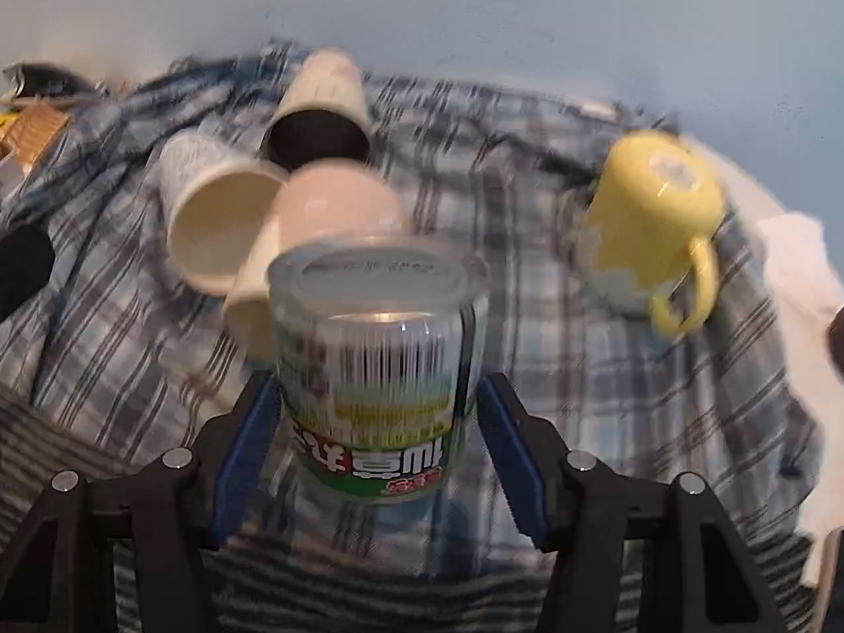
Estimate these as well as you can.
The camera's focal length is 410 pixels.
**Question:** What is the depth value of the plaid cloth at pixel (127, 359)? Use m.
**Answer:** 0.232 m.

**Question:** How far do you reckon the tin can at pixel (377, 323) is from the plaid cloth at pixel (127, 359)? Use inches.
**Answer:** 8.8 in.

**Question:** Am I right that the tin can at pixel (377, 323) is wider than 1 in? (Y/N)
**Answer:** Y.

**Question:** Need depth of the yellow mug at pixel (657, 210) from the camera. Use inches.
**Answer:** 6.9 in.

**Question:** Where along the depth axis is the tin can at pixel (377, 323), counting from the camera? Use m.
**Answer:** 0.088 m.

